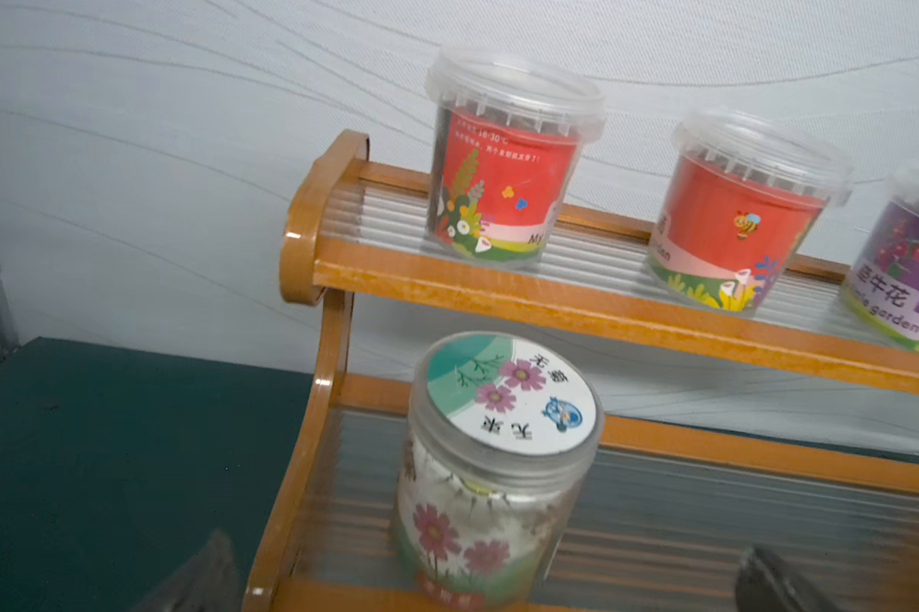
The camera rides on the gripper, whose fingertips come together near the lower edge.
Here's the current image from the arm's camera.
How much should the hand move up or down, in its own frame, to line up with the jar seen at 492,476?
You'd move 6 centimeters down.
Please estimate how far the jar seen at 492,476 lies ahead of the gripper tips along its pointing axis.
Still 8 centimeters.
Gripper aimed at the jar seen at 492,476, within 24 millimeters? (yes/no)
No
